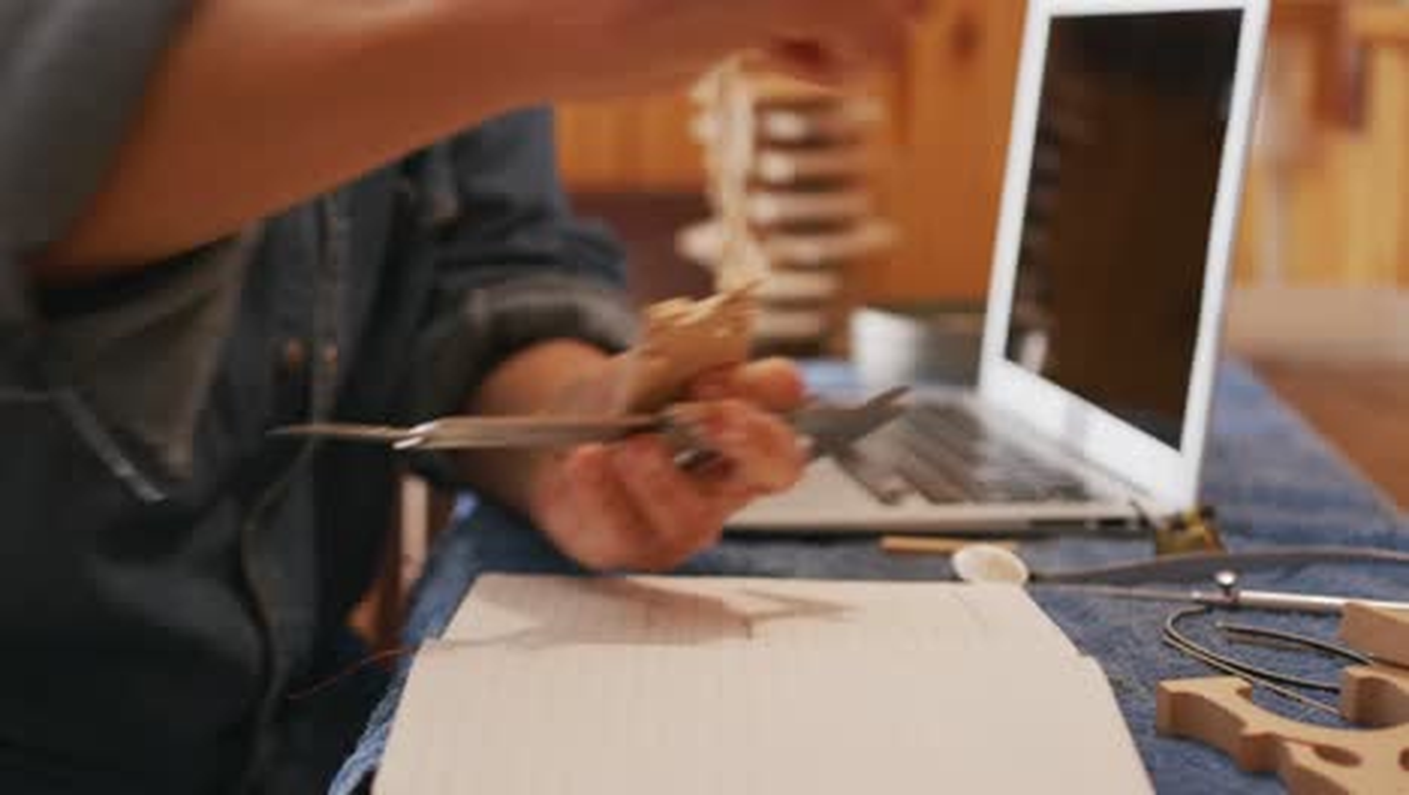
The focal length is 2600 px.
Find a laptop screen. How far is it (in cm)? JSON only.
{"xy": [1124, 209], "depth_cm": 115.7}
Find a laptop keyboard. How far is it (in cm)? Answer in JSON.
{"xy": [955, 462], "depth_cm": 116.3}
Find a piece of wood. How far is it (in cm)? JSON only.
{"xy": [684, 347], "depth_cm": 94.2}
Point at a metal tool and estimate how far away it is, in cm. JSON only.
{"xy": [579, 432], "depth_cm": 94.4}
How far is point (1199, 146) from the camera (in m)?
1.080
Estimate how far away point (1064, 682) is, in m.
0.844
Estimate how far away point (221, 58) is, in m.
0.803
